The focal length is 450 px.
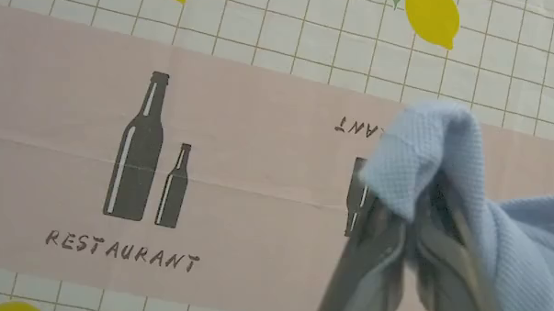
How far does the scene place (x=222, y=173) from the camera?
55.5 centimetres

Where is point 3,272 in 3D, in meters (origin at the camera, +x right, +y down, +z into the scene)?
(-0.290, 0.126, 0.563)

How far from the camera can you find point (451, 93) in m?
0.542

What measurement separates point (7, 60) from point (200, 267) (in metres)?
0.312

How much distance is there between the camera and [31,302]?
56.0cm

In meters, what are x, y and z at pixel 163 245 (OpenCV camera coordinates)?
(-0.126, 0.102, 0.560)

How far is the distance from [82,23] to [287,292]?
0.389 meters

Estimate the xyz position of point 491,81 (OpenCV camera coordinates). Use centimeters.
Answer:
(27.6, -9.9, 54.3)

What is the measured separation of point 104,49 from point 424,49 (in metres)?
0.377

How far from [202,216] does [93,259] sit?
12.6cm

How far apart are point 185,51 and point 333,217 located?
10.31 inches

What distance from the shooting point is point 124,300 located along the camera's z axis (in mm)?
559

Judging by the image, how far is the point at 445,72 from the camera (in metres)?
0.545

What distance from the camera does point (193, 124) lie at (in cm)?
55.7

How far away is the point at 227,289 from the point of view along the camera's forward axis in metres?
0.557

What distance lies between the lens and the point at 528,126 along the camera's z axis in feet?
1.776

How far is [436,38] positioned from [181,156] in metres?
0.344

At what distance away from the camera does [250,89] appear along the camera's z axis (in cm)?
55.5
